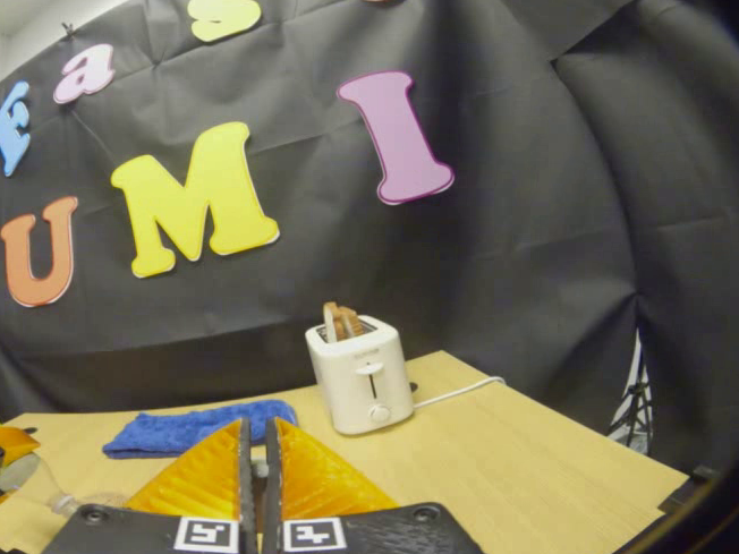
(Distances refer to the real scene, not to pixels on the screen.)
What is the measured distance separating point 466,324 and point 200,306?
0.523 meters

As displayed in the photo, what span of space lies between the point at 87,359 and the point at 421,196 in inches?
31.65

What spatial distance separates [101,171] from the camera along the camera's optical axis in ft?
2.172

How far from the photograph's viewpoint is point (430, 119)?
65.0cm

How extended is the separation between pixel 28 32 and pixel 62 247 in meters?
1.994

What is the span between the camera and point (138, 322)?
63.6 cm

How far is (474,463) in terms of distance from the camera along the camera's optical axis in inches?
13.74

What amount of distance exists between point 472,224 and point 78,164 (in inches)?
36.69

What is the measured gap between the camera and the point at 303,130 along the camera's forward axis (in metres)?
0.674

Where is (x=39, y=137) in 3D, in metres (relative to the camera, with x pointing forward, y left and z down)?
(0.658, 0.921, -0.470)

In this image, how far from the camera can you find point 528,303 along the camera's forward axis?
0.672m

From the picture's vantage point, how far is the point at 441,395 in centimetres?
54.0

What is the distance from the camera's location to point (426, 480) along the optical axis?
1.118 ft

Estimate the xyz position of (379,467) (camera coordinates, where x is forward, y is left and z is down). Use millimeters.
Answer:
(388, -28, 257)

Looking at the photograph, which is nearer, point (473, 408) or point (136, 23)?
point (473, 408)

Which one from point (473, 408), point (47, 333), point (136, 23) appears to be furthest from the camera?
point (136, 23)

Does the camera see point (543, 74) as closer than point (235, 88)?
Yes
